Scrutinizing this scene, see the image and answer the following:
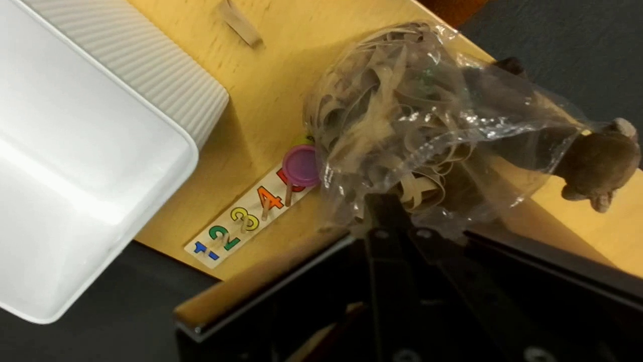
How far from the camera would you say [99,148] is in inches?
18.28

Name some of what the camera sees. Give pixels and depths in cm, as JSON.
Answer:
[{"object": "purple-lidded tub", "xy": [302, 165], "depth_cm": 41.3}, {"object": "number strip", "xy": [246, 218], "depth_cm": 49.8}]

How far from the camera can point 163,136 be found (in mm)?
456

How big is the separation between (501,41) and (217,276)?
1.046 metres

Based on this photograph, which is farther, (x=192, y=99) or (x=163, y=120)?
(x=192, y=99)

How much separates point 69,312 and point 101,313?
0.047 m

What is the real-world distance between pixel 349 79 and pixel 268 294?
23.4 cm

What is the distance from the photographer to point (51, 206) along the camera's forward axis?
0.489m

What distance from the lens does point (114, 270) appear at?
0.535m

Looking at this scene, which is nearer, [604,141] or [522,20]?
[604,141]

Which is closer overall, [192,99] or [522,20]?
[192,99]

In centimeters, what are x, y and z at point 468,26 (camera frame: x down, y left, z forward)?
(-45.7, -43.3, 108.9)

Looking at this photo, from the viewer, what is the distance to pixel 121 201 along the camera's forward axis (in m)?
0.498

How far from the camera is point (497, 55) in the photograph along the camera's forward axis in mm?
1119

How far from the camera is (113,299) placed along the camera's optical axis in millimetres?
549

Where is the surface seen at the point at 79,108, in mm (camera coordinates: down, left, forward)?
(-88, 289, 440)

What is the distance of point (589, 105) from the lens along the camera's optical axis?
46.54 inches

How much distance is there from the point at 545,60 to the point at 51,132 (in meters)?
1.249
